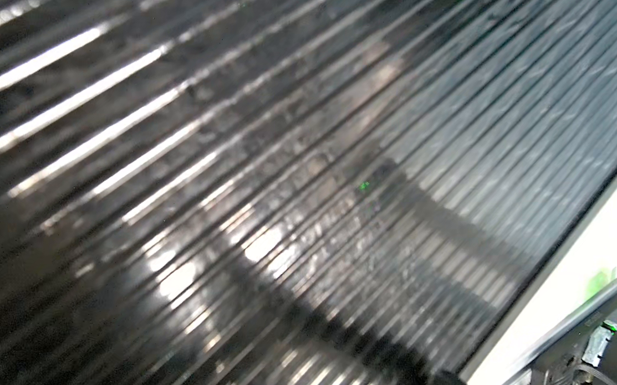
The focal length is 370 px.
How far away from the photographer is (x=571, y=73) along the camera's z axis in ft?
0.402

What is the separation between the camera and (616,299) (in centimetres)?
42.1

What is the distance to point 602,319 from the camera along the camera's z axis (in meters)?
0.394

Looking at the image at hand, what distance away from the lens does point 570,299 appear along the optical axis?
0.355m

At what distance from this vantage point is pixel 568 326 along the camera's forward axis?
14.64 inches

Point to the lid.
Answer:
(243, 100)

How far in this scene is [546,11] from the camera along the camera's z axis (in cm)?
10.6
